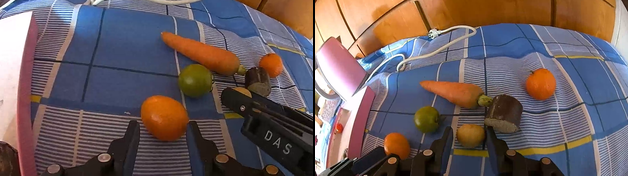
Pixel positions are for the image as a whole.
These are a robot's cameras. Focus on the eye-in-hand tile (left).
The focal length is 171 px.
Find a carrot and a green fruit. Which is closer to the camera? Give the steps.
Carrot: at (203, 54), depth ~ 19.5 cm
Green fruit: at (195, 80), depth ~ 15.9 cm
Depths: 15.9 < 19.5
Closer to the camera: green fruit
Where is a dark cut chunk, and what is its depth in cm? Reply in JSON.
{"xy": [258, 81], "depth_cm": 17.3}
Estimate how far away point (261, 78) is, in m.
0.176
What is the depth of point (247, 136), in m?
0.092
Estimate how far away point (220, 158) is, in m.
0.076
